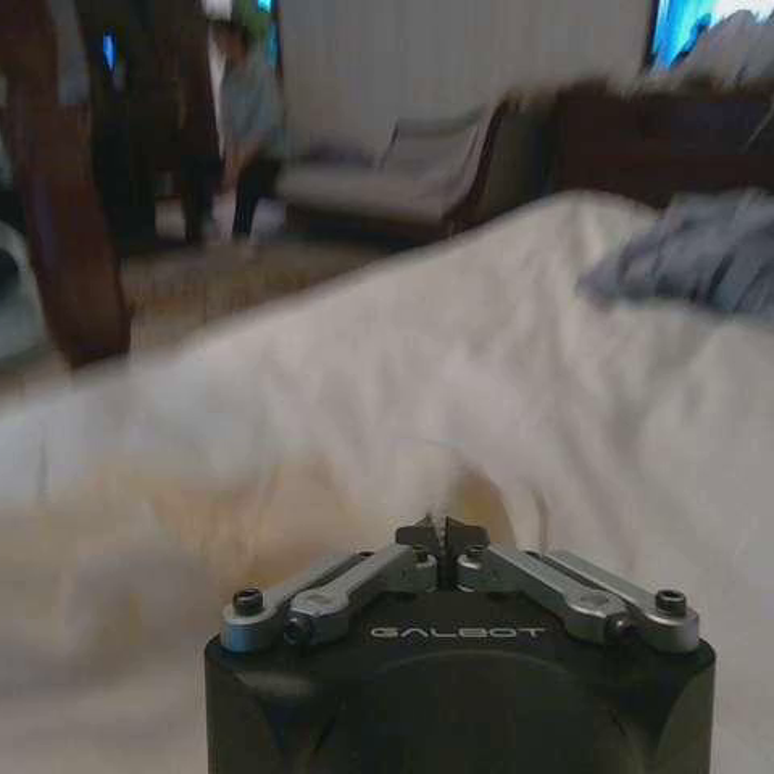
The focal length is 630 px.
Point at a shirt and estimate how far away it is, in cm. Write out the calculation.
Location: (249, 97)
Edge pixels: (253, 55), (253, 142)
Span in pixels = 142 - 55 = 87 px
Real span ≈ 44.7 cm
Depth = focal length · real span / span in pixels = 630 · 44.7 / 87 = 323.7 cm
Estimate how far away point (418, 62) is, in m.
3.635
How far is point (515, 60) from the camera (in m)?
3.317
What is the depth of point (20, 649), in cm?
31.8
